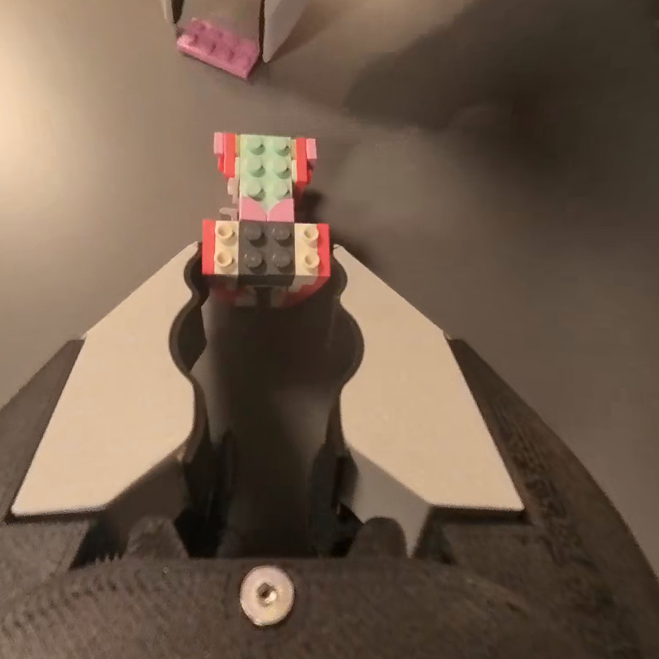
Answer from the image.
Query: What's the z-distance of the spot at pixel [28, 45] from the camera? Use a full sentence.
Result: The spot at pixel [28, 45] sits 6.1in from the camera.
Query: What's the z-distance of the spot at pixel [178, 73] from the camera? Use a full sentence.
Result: The spot at pixel [178, 73] sits 6.6in from the camera.
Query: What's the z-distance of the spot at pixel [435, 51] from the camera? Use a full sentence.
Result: The spot at pixel [435, 51] sits 7.8in from the camera.
